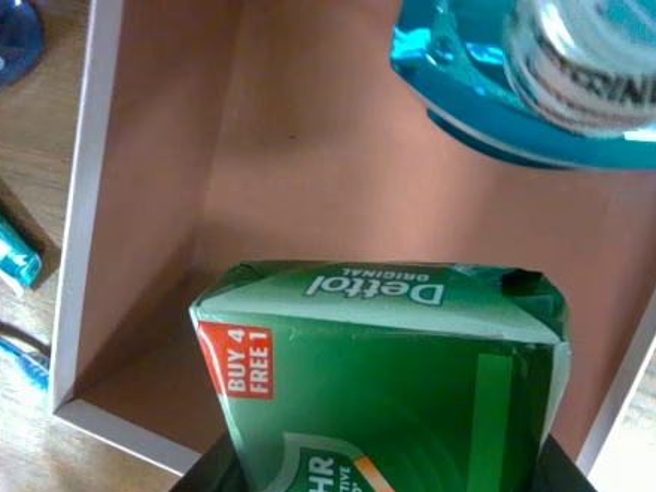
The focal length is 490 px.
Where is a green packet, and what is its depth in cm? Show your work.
Location: (386, 366)
Edge pixels: (219, 397), (557, 400)
Span in the image = sqrt((557 - 219)^2 + (400 - 397)^2) = 338 px
Actual span: about 4.6 cm
Distance = focal length * actual span / span in the image = 490 * 4.6 / 338 = 6.7 cm
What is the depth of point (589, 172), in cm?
21.1
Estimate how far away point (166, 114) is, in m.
0.201
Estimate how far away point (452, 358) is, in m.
0.061
